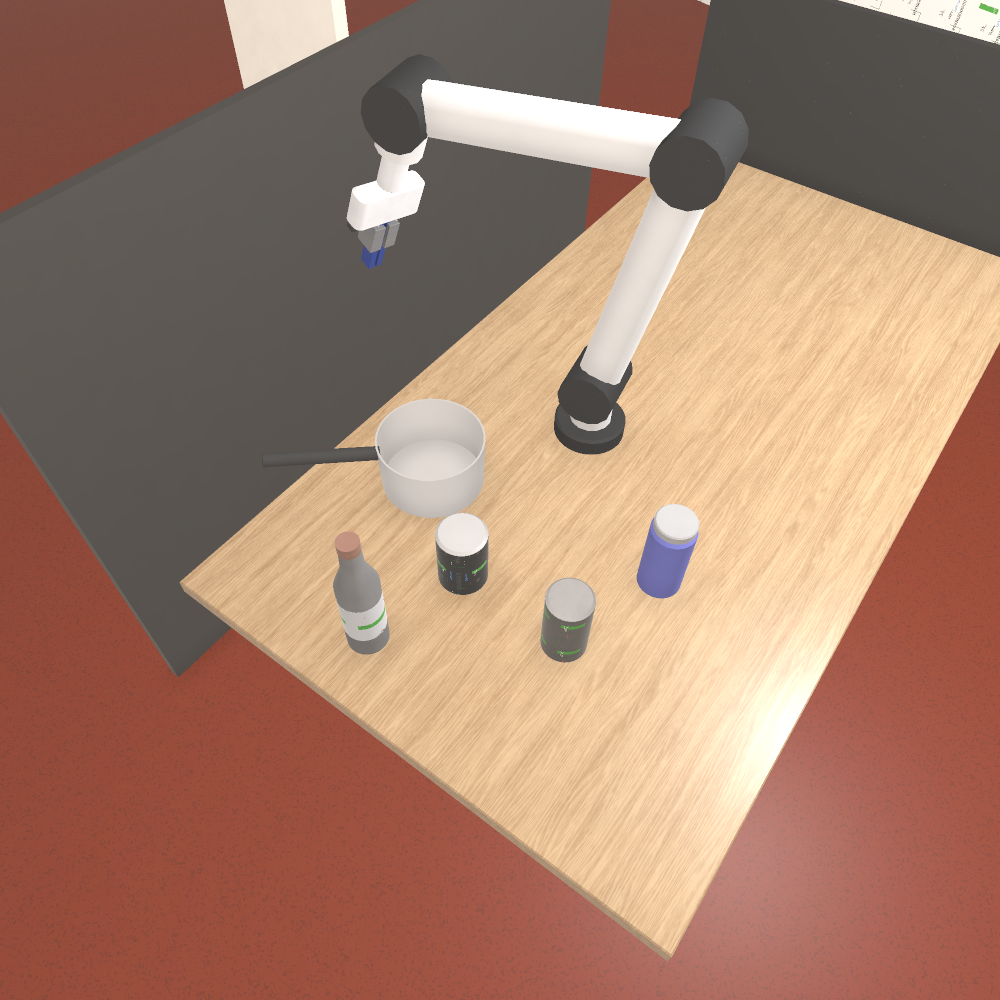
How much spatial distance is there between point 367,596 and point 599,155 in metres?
0.611

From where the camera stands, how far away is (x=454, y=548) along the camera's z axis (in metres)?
1.122

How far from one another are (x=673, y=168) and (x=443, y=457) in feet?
1.948

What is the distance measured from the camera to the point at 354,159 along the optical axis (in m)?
1.463

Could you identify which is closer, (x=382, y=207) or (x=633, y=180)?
(x=382, y=207)

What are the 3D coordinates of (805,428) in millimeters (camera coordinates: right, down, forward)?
(527, -123, 1421)

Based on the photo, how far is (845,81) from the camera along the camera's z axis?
169.5cm

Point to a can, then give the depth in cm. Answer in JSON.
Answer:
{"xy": [567, 619], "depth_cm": 104.6}

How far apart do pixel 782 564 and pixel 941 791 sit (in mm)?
798

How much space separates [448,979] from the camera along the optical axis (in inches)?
57.06

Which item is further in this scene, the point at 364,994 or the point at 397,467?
the point at 364,994

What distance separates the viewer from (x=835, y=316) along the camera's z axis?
63.24 inches

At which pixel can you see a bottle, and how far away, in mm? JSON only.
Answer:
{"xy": [359, 597], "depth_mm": 1030}

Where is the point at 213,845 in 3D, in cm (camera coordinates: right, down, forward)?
(-55.0, 66.3, 158.0)

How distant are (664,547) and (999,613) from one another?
1.271 metres

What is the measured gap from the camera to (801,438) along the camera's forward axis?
140.7 centimetres

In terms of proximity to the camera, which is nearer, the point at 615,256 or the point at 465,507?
the point at 465,507

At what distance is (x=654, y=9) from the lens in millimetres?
3952

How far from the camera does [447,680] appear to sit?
3.679 feet
